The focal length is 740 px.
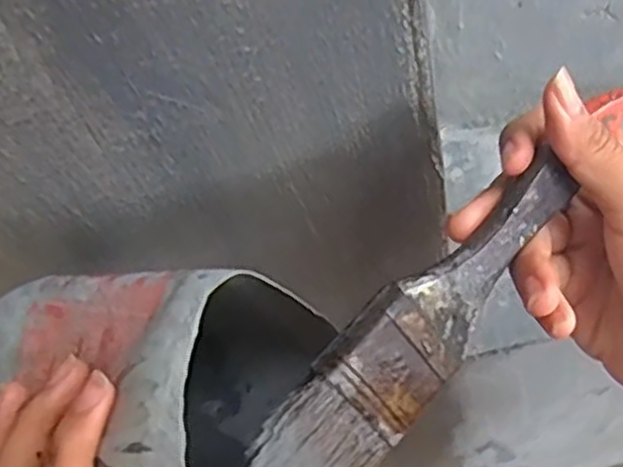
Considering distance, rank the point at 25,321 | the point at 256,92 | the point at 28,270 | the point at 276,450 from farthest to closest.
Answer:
the point at 28,270
the point at 25,321
the point at 256,92
the point at 276,450

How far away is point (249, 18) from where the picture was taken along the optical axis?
21.5cm

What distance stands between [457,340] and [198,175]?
0.381ft

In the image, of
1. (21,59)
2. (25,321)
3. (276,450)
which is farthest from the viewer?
(25,321)

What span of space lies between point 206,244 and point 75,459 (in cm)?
13.2

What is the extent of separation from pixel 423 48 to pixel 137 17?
0.270 feet

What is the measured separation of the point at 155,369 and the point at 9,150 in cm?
9.6

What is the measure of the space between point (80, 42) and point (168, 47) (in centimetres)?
2.2

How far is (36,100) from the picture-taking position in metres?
0.23

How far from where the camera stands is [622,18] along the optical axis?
1.534ft

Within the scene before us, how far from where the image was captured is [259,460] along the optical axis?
0.645ft

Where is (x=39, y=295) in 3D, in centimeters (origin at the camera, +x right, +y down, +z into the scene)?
(-9.1, 2.2, 27.2)

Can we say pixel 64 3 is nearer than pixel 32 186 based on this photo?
Yes

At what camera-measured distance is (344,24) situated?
0.22 m

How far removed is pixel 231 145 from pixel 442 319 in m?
0.10

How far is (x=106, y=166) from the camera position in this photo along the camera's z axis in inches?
10.52

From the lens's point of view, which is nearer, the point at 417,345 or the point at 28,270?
the point at 417,345

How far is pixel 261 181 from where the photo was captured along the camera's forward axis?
287 mm

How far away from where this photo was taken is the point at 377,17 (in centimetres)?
21.9

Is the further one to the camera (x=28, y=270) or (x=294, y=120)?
(x=28, y=270)

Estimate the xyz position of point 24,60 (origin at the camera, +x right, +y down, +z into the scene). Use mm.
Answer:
(-76, -46, 220)

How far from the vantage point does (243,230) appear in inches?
12.31

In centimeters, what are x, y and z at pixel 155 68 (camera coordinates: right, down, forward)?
(-4.4, -4.7, 22.8)
